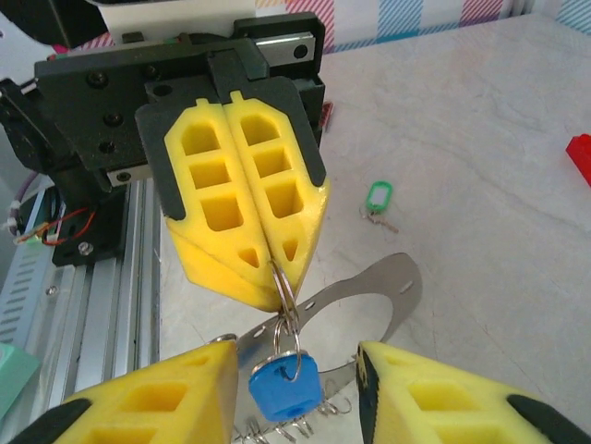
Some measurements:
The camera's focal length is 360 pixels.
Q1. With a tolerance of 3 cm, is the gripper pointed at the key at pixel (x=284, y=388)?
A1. yes

